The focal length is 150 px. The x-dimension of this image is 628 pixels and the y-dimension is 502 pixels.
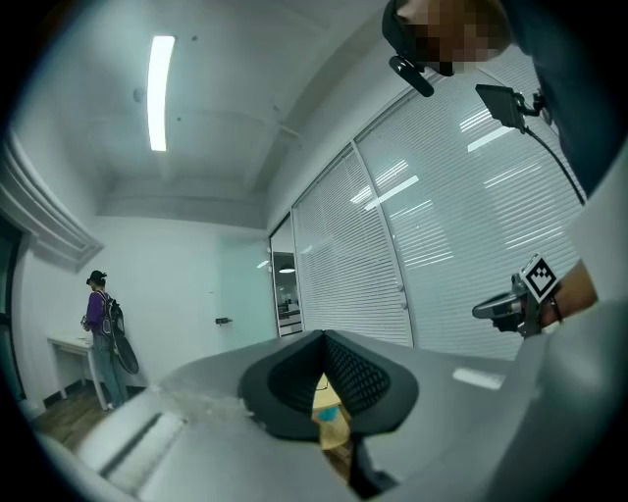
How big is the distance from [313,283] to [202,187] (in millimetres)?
2653

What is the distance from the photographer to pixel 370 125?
87.7 centimetres

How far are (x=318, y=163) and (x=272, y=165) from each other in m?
1.306

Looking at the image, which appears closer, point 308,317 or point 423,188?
point 423,188

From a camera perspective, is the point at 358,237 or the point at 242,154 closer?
the point at 358,237

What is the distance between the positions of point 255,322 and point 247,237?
1.369 metres

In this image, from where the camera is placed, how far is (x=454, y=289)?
1.788 ft

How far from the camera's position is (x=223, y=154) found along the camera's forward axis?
6.128 ft

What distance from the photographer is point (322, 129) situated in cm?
134.4

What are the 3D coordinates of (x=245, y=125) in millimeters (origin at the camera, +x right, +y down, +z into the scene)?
(-1009, -1760, 1545)

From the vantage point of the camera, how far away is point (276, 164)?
2.241 meters

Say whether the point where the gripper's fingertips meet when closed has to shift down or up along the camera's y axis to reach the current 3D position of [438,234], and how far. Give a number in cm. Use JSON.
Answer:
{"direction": "up", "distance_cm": 14.4}

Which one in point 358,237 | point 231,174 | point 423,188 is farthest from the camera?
point 231,174

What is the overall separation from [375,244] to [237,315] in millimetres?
2032

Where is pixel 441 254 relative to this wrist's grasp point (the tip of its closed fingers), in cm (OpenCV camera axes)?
(59.6, -4.6, 49.9)

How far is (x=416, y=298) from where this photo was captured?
68.8 cm

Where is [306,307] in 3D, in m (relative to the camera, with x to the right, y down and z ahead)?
(-0.126, 0.569, 1.480)

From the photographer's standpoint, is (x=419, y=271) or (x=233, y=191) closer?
(x=419, y=271)

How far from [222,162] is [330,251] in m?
2.417

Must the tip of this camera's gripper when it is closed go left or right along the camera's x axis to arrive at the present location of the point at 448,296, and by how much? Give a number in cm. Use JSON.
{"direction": "right", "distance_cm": 62.1}

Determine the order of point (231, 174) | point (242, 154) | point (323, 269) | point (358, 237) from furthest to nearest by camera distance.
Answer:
point (231, 174) → point (242, 154) → point (323, 269) → point (358, 237)

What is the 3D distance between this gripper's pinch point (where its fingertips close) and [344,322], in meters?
1.101

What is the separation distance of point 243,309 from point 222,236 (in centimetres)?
119.4

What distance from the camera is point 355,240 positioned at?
1.045 m

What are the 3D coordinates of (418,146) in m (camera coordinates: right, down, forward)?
(0.591, -0.633, 0.665)

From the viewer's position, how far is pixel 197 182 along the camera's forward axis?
6.982 feet

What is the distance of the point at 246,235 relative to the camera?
2.362 metres
